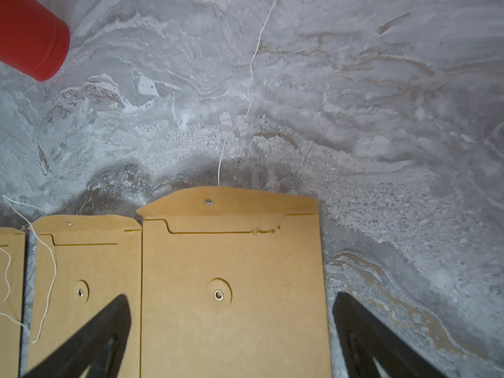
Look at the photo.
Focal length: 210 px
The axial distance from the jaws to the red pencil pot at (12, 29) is 0.24 meters.
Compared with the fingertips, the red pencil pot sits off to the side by 0.27 meters to the left.
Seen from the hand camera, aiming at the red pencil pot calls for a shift up.
